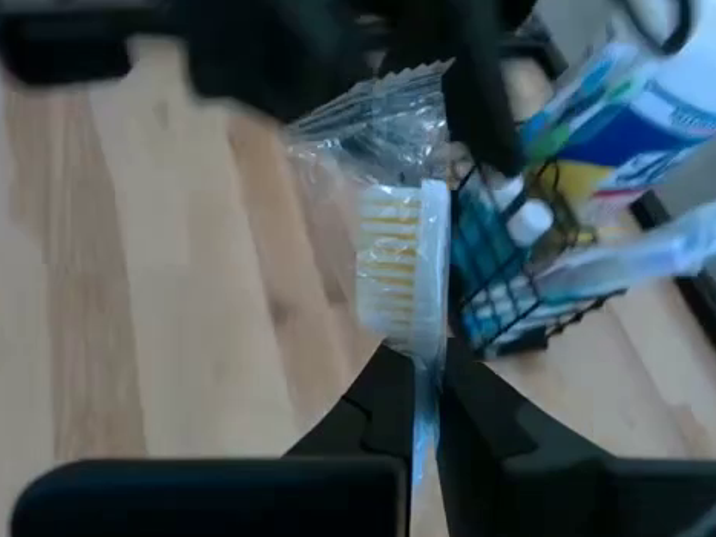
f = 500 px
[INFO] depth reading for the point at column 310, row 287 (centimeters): 37
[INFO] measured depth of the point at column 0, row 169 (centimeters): 35
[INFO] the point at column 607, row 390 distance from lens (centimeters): 40
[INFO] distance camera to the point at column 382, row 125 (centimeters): 11
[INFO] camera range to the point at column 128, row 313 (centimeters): 32
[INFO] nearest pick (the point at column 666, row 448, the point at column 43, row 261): point at column 43, row 261
